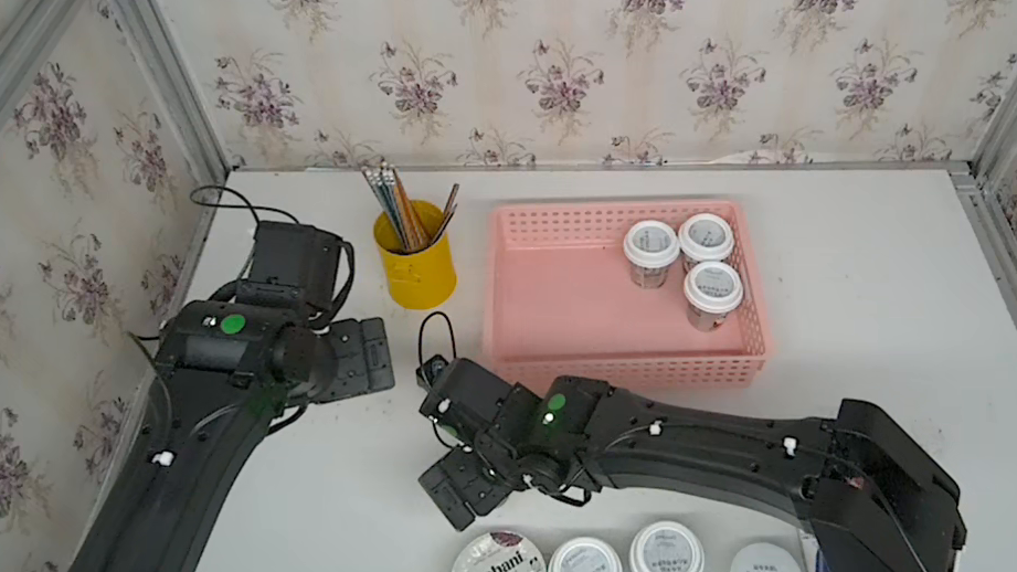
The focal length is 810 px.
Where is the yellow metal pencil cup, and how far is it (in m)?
(424, 275), 1.002 m
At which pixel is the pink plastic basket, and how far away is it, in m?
(562, 300), 1.103 m
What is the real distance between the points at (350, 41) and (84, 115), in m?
0.336
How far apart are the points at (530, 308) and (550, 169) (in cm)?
27.9
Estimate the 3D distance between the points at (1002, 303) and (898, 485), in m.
0.662
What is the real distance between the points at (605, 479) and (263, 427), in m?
0.244
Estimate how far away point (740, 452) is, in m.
0.534
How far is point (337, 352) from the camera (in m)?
0.698
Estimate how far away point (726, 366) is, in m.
0.947
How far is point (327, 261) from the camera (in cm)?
62.0
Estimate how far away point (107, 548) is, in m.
0.425
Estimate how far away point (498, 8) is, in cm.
106.8
